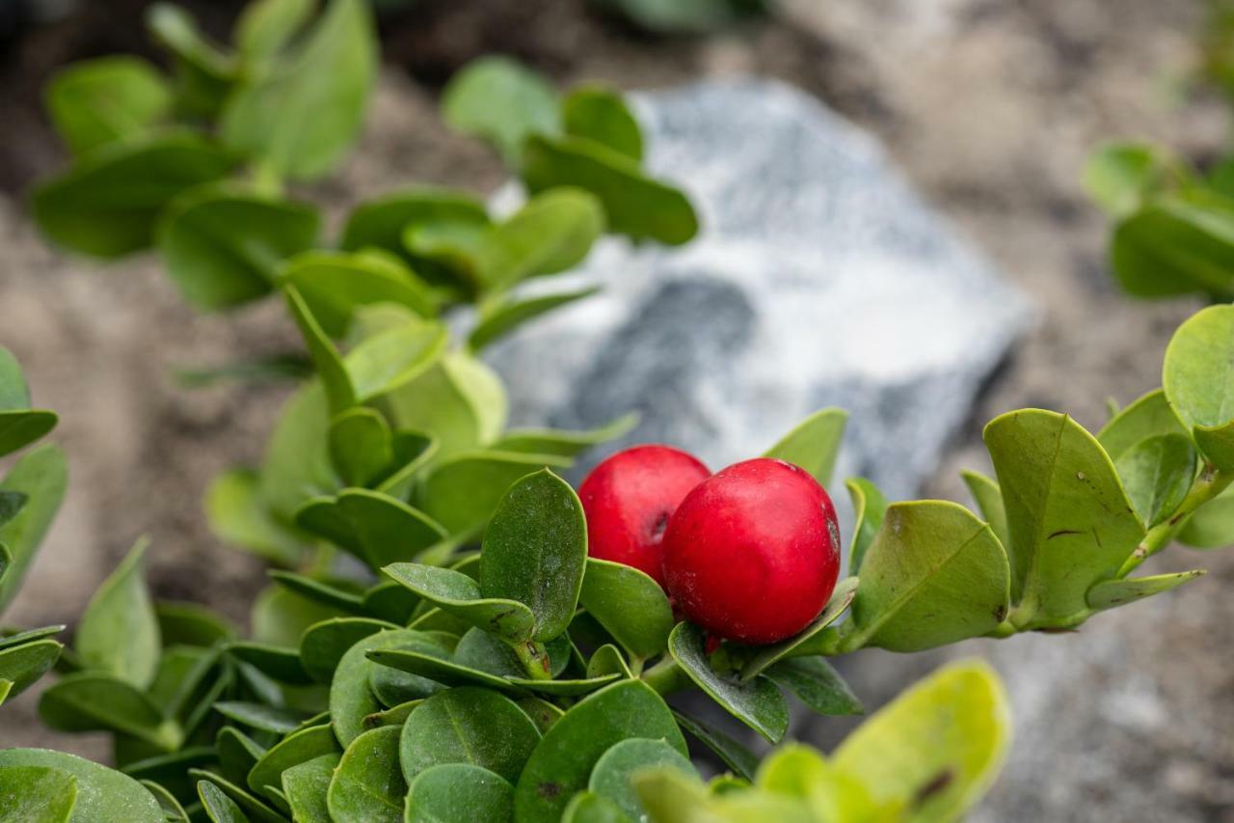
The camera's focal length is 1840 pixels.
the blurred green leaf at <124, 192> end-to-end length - 1.3in.
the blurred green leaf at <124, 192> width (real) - 0.7in.
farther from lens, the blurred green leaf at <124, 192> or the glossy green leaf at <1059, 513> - The blurred green leaf.
